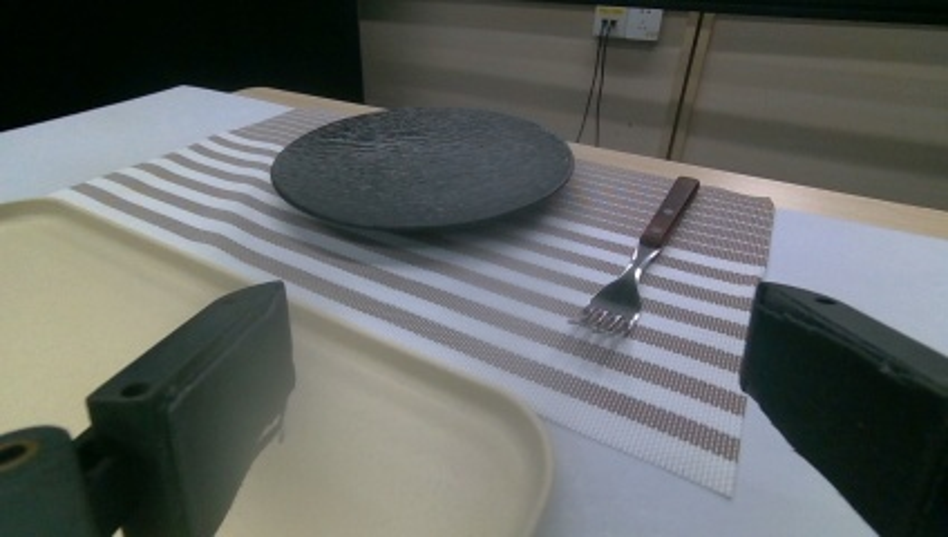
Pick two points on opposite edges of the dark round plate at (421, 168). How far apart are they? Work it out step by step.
Actual size ≈ 20.0 cm
Edges: (271, 170), (573, 170)
Size in pixels = 573 - 271 = 302 px
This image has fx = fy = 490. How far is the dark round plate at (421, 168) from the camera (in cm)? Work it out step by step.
Depth = focal length × actual size / size in pixels = 490 × 20.0 / 302 = 32.5 cm
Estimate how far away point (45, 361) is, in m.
0.206
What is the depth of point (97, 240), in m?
0.285
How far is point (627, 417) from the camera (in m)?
0.183
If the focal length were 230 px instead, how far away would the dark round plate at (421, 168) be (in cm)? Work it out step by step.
Depth = focal length × actual size / size in pixels = 230 × 20.0 / 302 = 15.2 cm
